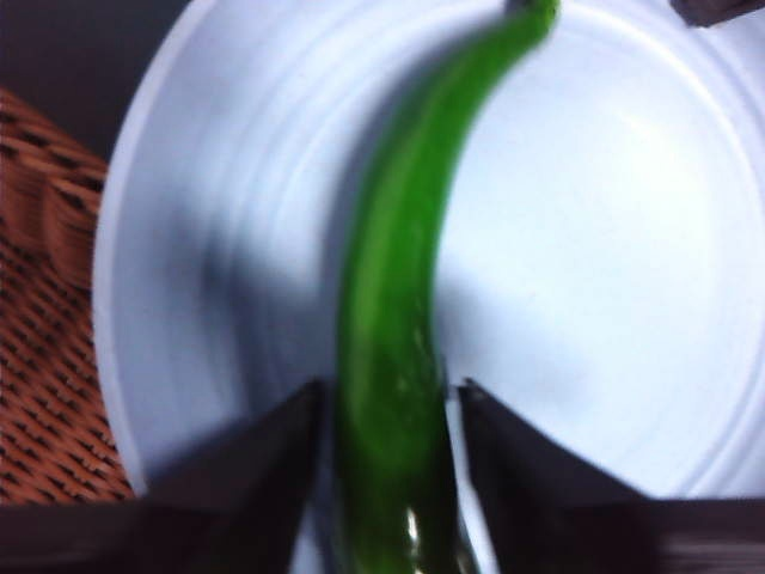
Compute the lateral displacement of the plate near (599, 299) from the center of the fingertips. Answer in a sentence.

Centering the tool tip on the plate near (599, 299) calls for a sideways translation of 7.3 cm to the right.

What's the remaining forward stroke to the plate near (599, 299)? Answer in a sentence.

Along the tool axis, the plate near (599, 299) sits beyond the tool tip by 6.3 cm.

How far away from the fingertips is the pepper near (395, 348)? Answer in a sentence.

Measured from the fingertips, the pepper near (395, 348) is 1.8 cm away.

